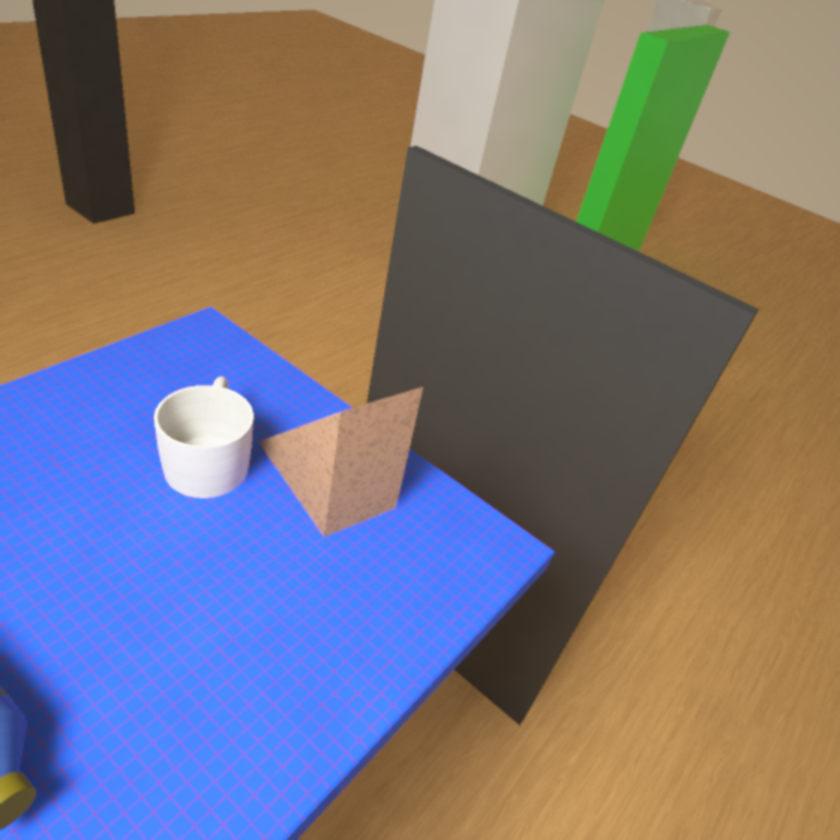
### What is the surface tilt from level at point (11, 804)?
Approx. 89°

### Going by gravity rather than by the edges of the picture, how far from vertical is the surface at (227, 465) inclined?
Approx. 3°

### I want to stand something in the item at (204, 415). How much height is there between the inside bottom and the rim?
Approx. 6 centimetres

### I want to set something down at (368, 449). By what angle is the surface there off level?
Approx. 90°

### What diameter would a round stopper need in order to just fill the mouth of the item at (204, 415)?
Approx. 8 centimetres

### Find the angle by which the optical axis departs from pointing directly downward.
Approx. 50°

